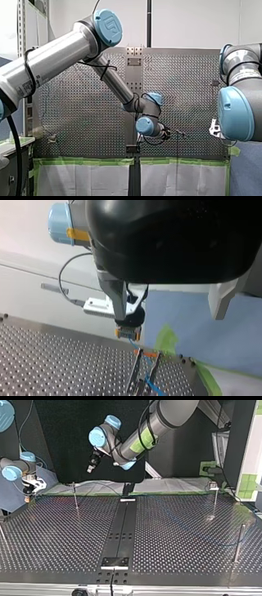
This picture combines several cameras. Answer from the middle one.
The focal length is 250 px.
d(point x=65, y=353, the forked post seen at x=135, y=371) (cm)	32
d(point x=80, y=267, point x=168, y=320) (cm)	57
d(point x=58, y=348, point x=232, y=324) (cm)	75
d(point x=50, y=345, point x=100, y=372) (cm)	14
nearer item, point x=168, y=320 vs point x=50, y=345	point x=50, y=345
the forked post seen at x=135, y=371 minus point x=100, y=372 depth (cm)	-23
